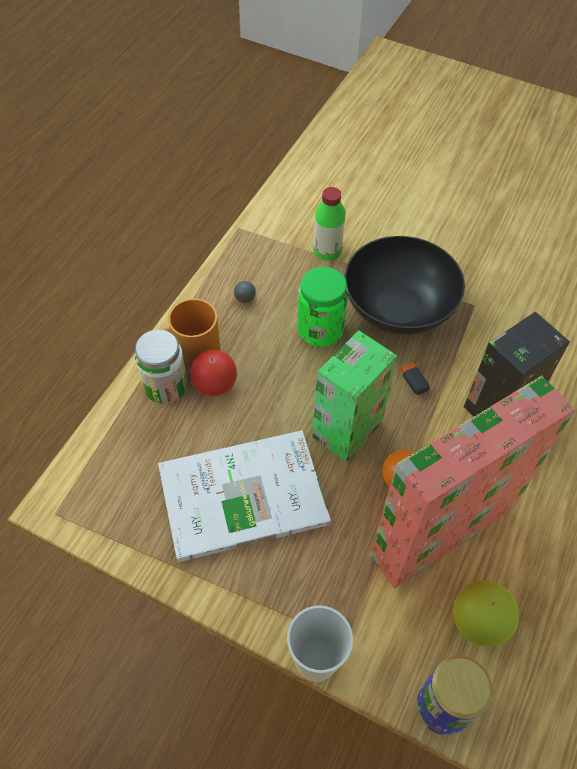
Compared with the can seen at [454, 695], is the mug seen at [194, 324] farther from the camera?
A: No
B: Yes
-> B
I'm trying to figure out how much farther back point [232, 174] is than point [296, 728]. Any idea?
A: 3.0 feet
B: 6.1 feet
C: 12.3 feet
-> A
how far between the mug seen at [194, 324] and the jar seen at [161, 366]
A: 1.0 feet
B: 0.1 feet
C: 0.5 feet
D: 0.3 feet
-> C
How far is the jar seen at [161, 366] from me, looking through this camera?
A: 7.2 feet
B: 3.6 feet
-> B
